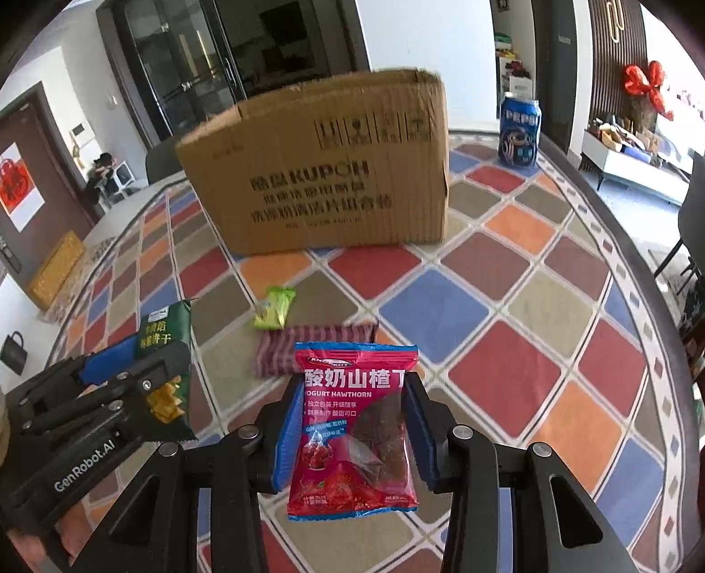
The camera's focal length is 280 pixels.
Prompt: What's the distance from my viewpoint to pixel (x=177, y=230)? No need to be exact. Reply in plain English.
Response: The depth is 0.41 m.

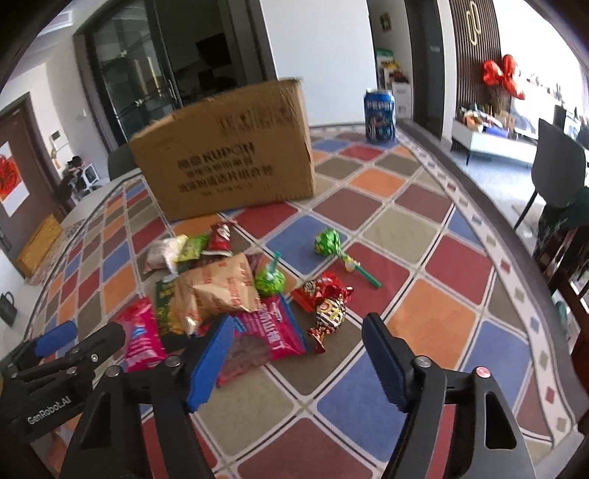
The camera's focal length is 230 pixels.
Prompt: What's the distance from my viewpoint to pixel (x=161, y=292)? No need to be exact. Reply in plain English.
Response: The depth is 0.21 m.

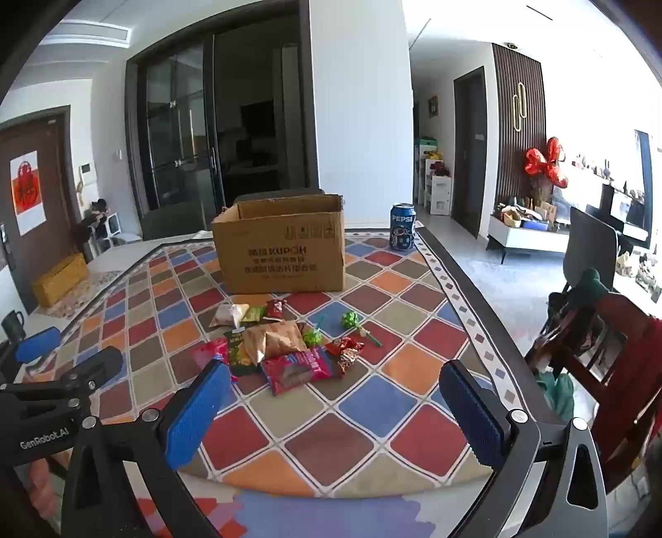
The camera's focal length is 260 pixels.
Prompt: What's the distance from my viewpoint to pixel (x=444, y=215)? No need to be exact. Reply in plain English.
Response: The depth is 3.49 m.

